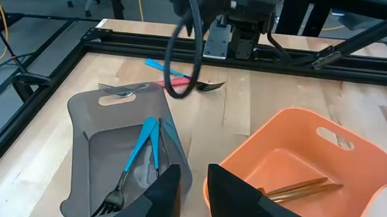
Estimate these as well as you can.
What's the straight-line gap from fingertip to the grey bin @ (81, 137)? Reply in plain English. 31.7cm away.
What is the fingertip distance to the orange bin @ (345, 151)? Reply in plain English. Distance is 28.8cm.
